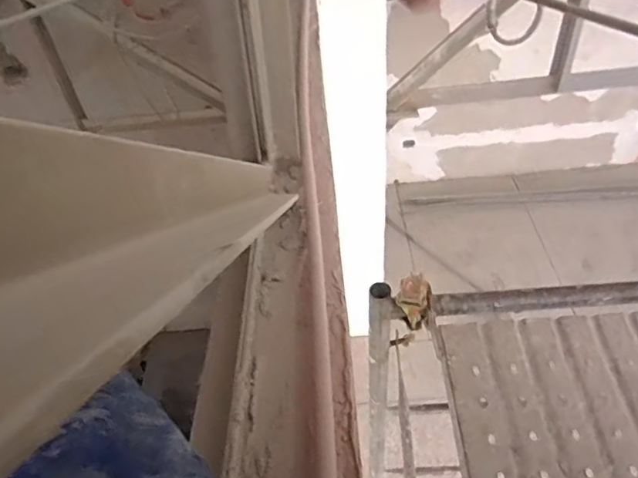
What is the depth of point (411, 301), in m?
0.93
